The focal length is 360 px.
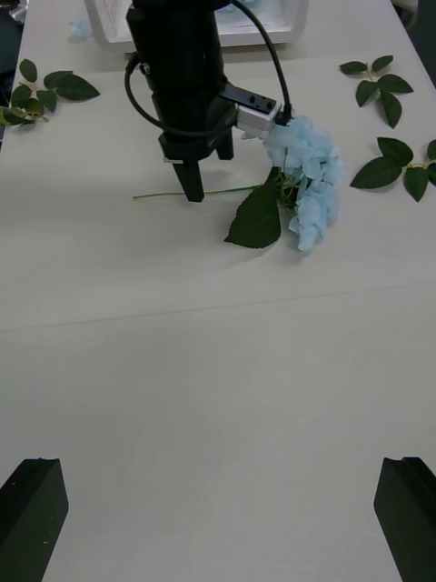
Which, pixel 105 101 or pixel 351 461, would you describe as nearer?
pixel 351 461

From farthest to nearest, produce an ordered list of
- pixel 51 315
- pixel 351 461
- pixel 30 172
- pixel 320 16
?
pixel 320 16 → pixel 30 172 → pixel 51 315 → pixel 351 461

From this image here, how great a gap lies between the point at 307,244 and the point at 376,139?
0.235 m

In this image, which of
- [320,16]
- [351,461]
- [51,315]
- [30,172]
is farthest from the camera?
[320,16]

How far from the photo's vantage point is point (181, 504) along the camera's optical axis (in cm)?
36.4

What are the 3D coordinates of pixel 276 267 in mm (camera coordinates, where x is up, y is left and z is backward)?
(32, -82, -467)

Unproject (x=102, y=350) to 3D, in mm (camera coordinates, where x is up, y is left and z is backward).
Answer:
(-71, 135, -433)

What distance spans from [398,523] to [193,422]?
12.85 inches

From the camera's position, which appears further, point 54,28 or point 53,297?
point 54,28

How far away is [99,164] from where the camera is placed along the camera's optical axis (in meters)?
0.554

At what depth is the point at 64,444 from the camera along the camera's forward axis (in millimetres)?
392

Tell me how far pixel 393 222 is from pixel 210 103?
0.959 feet

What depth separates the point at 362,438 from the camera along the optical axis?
0.381 meters

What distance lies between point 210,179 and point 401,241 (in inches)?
11.01

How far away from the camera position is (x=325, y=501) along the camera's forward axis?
1.177ft

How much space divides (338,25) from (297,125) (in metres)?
0.427

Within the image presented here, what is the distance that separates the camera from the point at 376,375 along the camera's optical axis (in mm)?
406

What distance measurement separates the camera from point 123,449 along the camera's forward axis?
1.270 feet

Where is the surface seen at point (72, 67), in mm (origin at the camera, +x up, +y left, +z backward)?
(415, 261, -652)

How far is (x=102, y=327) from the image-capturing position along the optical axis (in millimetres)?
445

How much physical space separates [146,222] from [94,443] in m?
0.291

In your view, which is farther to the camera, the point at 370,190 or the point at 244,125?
the point at 370,190

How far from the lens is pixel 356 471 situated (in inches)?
14.50
